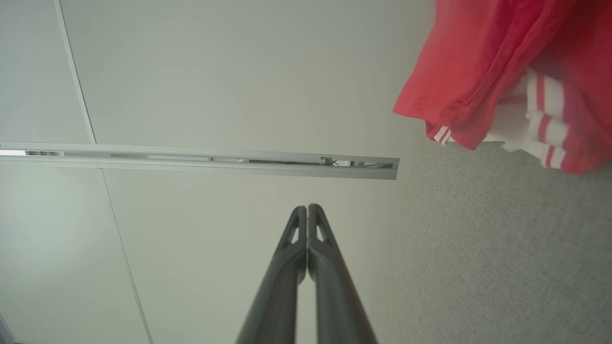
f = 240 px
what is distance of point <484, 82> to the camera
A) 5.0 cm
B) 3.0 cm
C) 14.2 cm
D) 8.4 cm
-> C
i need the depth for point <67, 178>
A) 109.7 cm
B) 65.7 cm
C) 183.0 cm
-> B
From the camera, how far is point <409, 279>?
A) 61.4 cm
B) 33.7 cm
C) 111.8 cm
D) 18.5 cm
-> B
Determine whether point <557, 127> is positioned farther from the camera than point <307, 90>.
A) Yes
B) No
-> B
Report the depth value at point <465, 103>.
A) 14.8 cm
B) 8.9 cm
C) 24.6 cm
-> A
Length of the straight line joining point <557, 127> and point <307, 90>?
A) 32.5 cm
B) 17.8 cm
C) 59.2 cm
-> C
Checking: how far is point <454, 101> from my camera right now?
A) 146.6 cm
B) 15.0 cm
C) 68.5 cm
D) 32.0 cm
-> B
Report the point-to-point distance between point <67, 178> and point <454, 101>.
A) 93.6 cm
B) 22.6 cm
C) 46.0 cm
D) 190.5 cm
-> A
